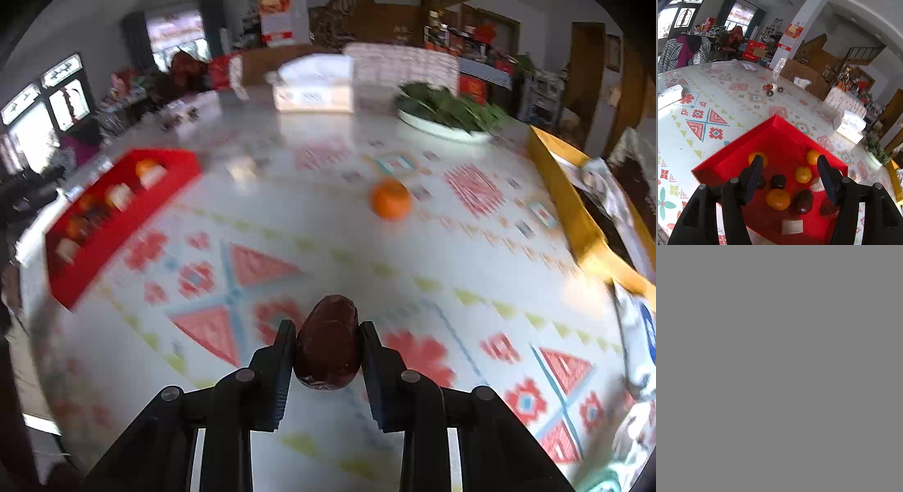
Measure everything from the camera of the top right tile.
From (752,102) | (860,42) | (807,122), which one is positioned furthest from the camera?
(860,42)

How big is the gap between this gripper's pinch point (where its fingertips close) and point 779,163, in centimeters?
10.5

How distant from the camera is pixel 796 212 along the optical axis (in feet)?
0.50

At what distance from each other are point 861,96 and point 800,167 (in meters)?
3.09

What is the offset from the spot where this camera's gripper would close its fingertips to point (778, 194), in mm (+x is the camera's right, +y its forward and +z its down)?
(-16, 16, 63)

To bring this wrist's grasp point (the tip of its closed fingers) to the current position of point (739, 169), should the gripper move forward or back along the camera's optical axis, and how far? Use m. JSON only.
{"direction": "forward", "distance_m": 0.051}

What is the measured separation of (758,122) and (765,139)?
0.06m

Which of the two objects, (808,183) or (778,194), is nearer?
(778,194)

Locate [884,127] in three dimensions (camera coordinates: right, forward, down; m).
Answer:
(3.267, 2.566, 0.103)

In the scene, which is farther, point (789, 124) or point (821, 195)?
point (789, 124)

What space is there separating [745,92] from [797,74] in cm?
64.0

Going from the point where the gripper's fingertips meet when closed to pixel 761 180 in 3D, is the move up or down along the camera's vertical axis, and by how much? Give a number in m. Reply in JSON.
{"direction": "down", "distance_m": 0.048}

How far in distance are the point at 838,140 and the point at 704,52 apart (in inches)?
44.57

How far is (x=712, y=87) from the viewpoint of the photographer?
339 millimetres

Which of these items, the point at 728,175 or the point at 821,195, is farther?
the point at 821,195

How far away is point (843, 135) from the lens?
44.9 cm

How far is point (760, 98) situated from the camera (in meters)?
0.41

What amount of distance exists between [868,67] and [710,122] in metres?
5.31

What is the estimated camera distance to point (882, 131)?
2.54 metres

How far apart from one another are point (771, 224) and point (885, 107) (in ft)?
14.73

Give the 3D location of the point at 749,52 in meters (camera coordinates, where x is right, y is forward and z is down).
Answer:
(-0.777, 2.324, -1.664)

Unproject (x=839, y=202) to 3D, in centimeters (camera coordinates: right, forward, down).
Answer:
(3.8, 5.6, 5.3)

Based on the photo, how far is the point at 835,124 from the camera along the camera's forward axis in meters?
0.48

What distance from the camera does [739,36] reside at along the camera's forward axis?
2537 mm

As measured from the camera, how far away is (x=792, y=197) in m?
0.17

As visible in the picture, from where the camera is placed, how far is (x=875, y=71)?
319.0cm

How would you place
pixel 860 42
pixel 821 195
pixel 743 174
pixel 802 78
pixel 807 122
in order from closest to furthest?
pixel 743 174 → pixel 821 195 → pixel 807 122 → pixel 802 78 → pixel 860 42
